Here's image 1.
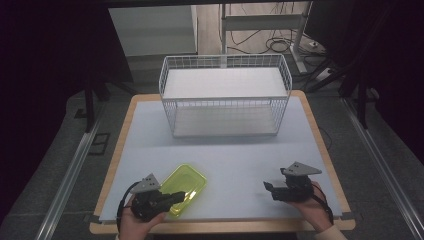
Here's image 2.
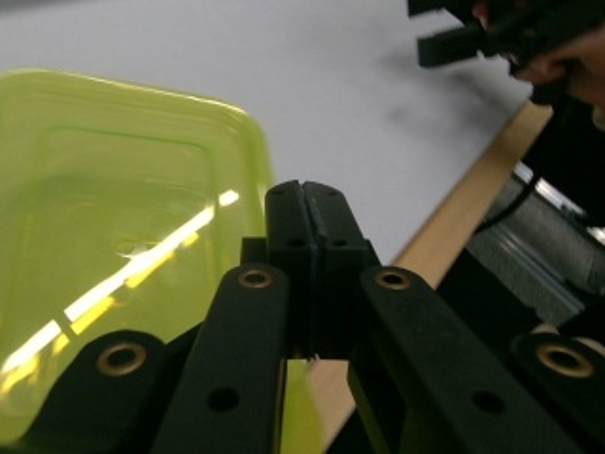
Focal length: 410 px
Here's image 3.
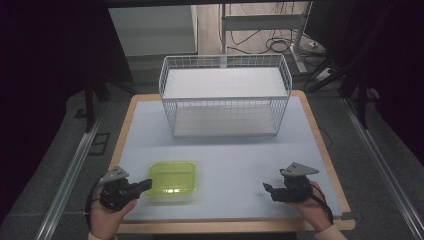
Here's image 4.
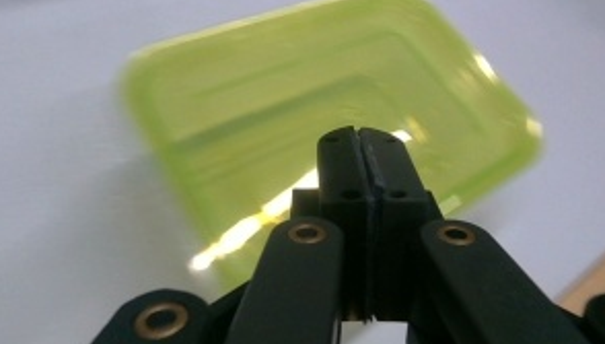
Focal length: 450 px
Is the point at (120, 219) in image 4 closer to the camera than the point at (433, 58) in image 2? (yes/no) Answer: Yes.
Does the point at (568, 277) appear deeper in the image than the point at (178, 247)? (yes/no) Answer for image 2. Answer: Yes.
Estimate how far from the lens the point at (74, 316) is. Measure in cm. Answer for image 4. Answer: 16.0
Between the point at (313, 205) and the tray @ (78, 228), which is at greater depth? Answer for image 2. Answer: tray @ (78, 228)
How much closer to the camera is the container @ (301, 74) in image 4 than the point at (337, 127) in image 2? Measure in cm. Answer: 4.2
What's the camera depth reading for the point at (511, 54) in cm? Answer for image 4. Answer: 28.2
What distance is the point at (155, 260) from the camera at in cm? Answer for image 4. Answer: 17.8
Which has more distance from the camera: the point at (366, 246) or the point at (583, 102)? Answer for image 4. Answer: point at (583, 102)
